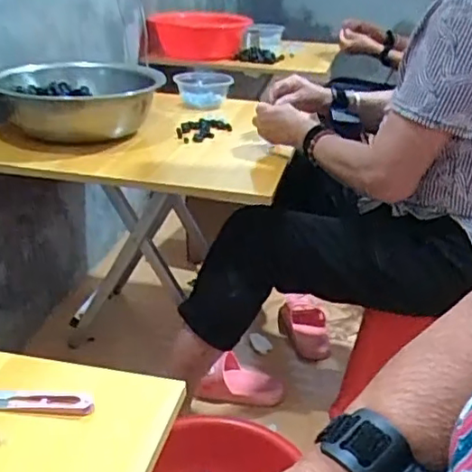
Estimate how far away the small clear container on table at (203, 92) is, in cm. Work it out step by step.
Opposite edges: (173, 82), (234, 82)
Physical size ≈ 13.8 cm
Apparent size = 234 - 173 = 61 px
Focal length ≈ 600 px
Depth = focal length * physical size / apparent size = 600 * 13.8 / 61 = 135.7 cm
